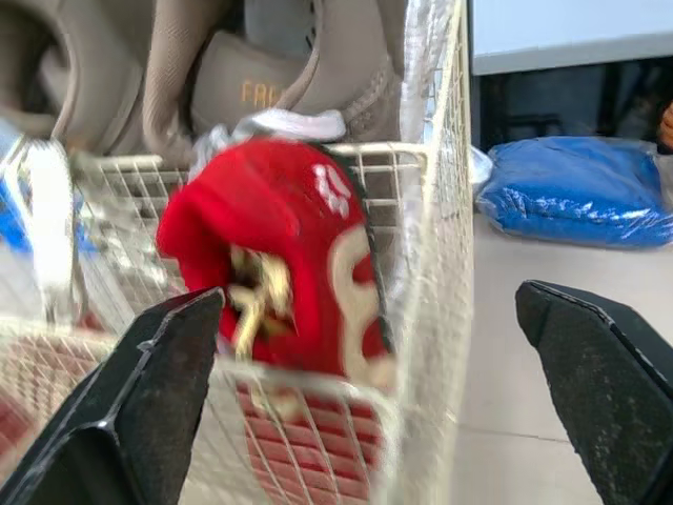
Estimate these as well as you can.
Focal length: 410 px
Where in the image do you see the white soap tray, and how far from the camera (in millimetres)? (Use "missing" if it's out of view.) missing
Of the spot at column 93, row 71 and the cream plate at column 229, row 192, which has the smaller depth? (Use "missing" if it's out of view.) missing
